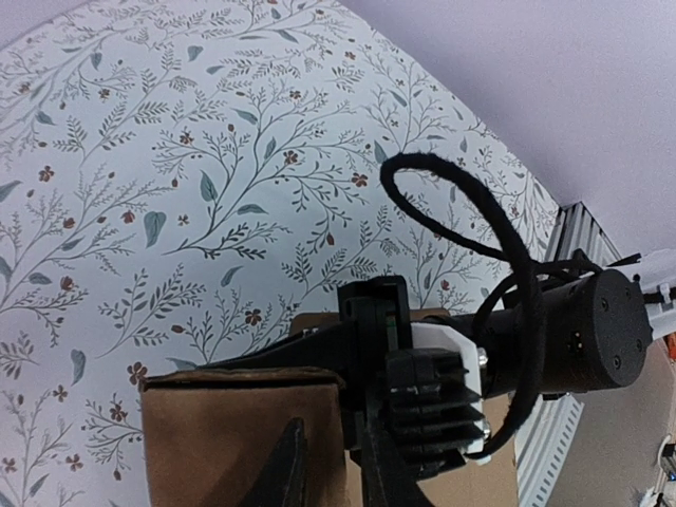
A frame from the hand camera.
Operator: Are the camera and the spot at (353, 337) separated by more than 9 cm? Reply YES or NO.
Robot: YES
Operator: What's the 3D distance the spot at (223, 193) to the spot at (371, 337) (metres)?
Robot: 0.216 m
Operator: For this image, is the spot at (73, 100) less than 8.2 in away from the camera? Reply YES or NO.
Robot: NO
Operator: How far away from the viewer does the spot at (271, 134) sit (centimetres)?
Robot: 35.5 cm, roughly.
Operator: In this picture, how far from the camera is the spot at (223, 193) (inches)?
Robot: Its depth is about 12.3 in.
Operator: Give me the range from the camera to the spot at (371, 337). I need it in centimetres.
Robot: About 15.4 cm from the camera.
